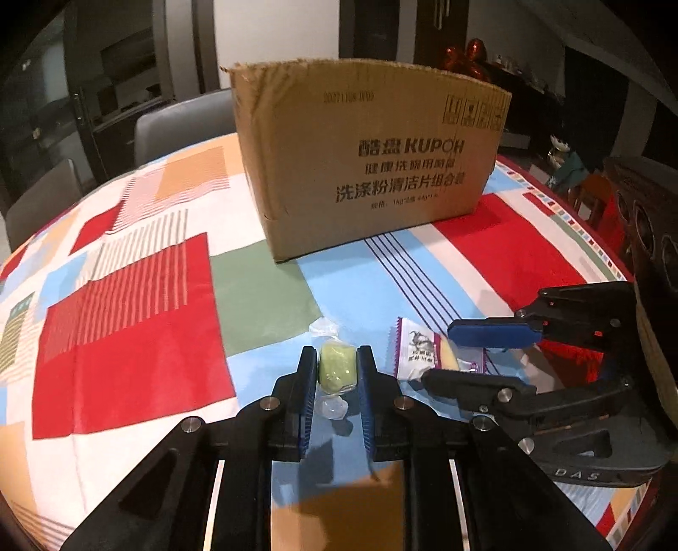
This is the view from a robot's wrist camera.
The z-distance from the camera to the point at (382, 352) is 6.4 inches.
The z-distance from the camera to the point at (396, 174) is 7.2 inches.
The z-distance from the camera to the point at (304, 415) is 3.0 inches.
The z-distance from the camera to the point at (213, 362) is 6.1 inches.
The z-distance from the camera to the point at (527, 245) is 9.4 inches.
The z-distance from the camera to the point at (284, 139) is 5.2 inches.
